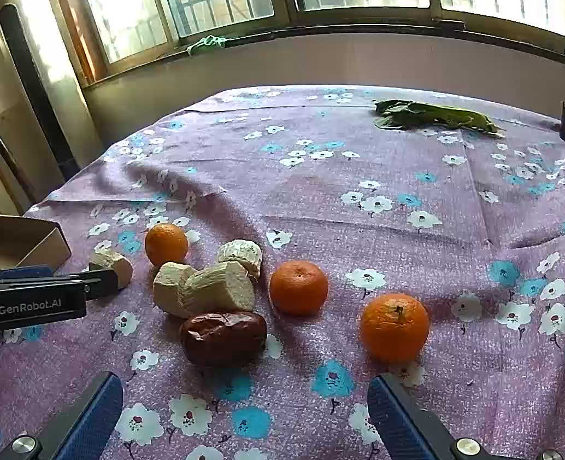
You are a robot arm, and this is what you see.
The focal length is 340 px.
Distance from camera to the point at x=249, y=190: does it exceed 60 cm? nope
